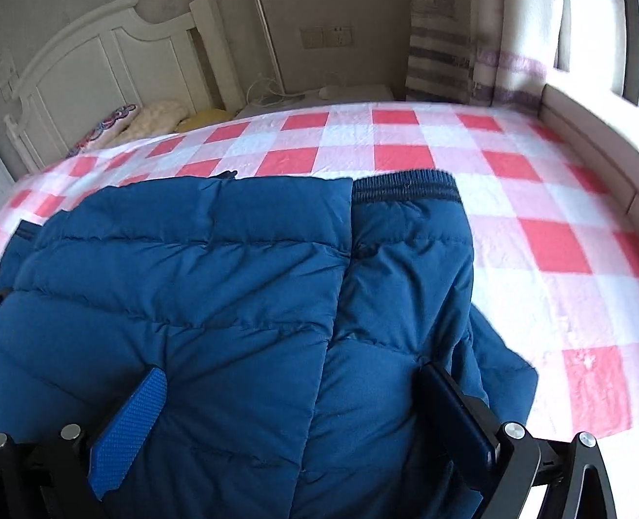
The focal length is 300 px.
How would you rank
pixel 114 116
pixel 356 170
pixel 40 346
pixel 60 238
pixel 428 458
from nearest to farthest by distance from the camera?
pixel 428 458 → pixel 40 346 → pixel 60 238 → pixel 356 170 → pixel 114 116

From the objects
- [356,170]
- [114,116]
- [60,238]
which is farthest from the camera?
[114,116]

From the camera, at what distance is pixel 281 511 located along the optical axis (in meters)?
0.067

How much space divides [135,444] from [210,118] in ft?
3.517

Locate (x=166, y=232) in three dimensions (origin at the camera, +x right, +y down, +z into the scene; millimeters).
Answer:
(-81, -15, 145)

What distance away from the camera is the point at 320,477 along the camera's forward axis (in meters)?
0.076

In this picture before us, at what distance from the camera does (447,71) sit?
1.938ft

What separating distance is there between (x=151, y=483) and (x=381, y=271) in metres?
0.120

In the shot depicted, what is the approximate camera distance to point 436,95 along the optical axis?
2.129 ft

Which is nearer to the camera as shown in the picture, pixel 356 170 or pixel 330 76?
pixel 356 170

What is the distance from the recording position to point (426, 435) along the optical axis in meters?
0.086

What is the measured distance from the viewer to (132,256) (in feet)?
0.444

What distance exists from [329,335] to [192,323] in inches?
2.21

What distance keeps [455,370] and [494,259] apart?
10.2cm

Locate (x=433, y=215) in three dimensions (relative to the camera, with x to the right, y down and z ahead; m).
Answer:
(0.054, -0.021, 0.134)

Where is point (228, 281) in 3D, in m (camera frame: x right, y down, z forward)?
(-0.039, 0.009, 0.123)

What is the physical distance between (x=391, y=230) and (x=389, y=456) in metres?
0.093

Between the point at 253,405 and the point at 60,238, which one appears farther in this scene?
the point at 60,238

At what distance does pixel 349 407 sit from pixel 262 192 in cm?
11.2

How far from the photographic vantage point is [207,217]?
0.486 ft

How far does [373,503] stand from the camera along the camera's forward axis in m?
0.070

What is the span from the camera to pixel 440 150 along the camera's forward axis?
274 millimetres

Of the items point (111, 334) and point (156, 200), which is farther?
point (156, 200)
